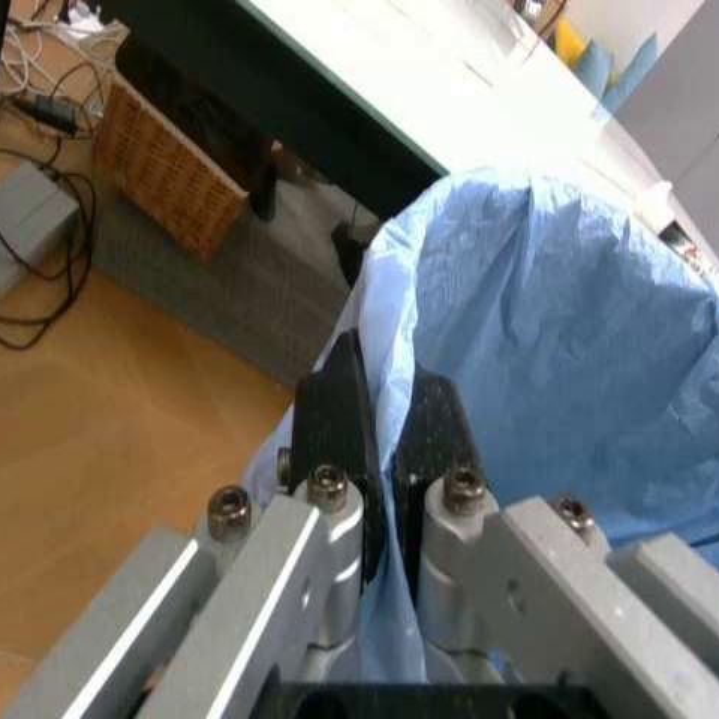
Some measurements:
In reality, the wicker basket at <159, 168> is 17.1 cm wide.
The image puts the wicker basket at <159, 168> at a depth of 96.3 cm.
